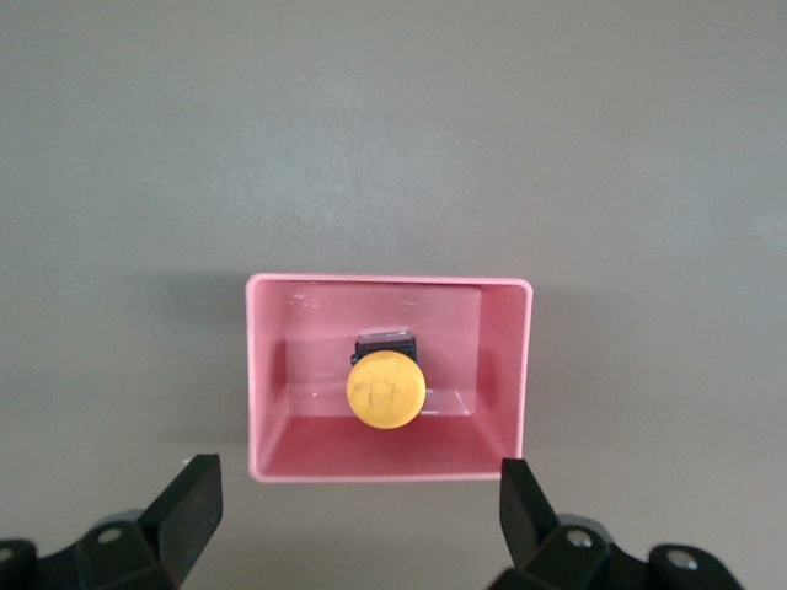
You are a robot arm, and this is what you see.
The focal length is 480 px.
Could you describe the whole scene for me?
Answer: A pink plastic container sits on a plain grey surface, and inside it is an object with a round yellow top and a black part. Two black gripper fingers reach in from the bottom left and bottom right corners. The rest of the surface is empty.
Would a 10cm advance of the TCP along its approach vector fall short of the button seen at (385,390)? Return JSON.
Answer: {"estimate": false}
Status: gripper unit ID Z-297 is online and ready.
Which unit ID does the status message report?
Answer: The status message reports unit ID Z-297.
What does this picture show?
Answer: It shows a rectangular pink container holding a round yellow-topped object with a dark part behind it, seen from above between two black gripper fingers.
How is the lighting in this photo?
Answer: The lighting is soft and fairly even, with faint shadows on both sides of the container.
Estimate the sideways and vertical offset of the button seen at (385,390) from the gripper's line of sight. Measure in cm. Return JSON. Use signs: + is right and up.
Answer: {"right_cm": 0.6, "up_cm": 0.6}
